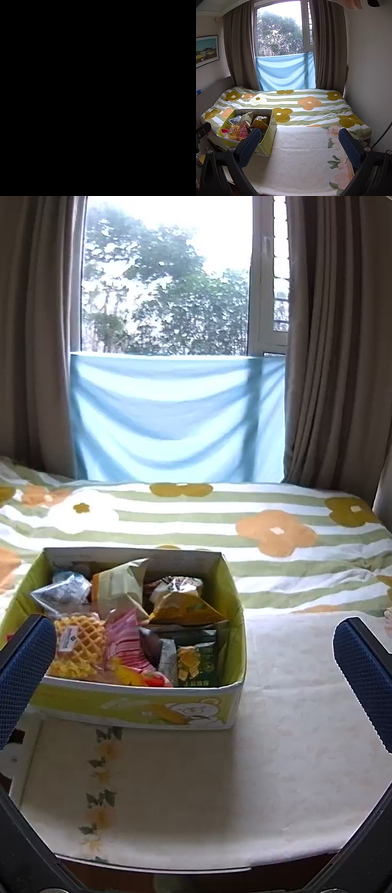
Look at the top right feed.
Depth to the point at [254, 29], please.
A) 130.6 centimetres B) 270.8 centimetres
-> A
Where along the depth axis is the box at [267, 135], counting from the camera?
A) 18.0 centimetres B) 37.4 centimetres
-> B
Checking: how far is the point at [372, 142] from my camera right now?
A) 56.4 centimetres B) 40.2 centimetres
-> A
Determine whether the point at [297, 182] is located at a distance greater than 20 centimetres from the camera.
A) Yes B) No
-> A
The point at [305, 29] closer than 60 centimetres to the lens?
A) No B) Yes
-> A
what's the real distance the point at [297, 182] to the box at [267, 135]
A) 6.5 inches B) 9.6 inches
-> B
